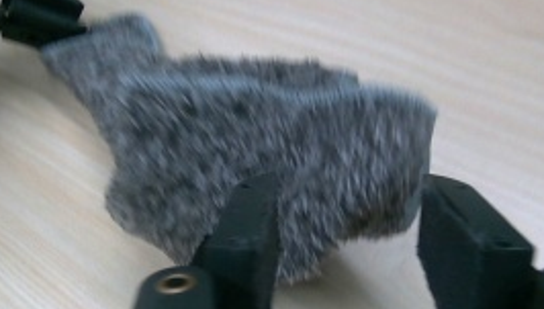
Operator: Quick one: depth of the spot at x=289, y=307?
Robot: About 19.5 centimeters.
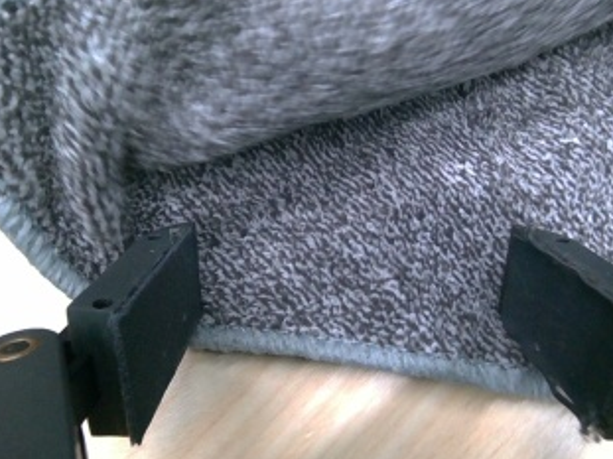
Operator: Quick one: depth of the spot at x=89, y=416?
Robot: About 6.5 centimeters.
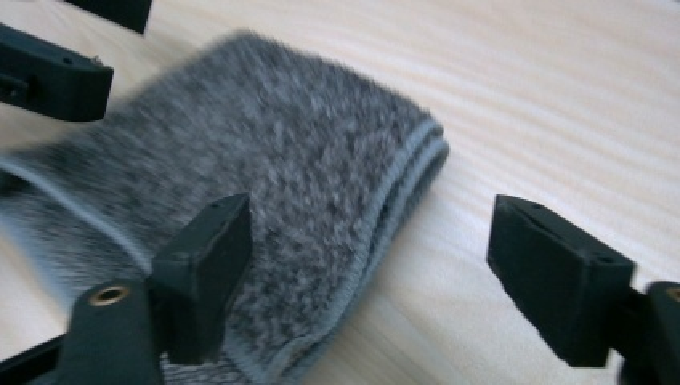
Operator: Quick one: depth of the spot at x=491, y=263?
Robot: About 9.7 centimeters.
